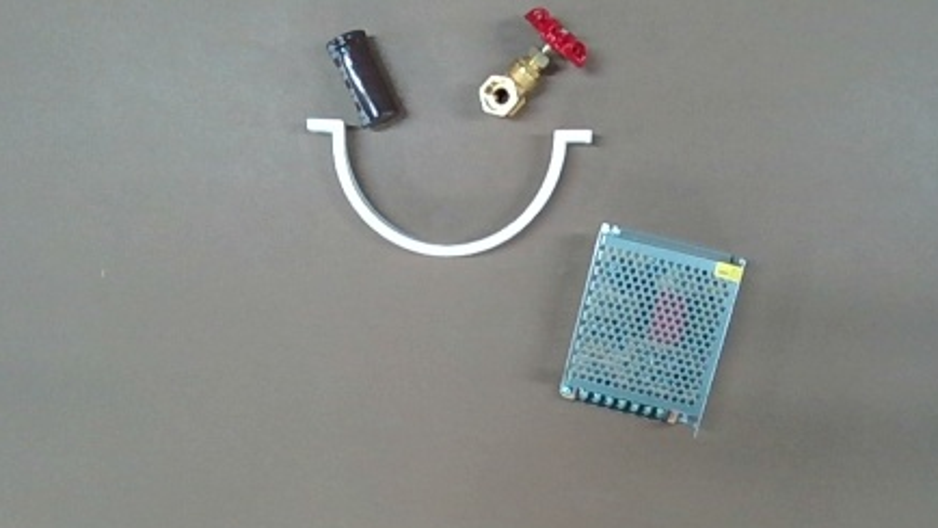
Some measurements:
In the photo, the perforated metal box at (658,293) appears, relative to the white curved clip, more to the right.
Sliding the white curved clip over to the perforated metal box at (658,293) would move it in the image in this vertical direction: down.
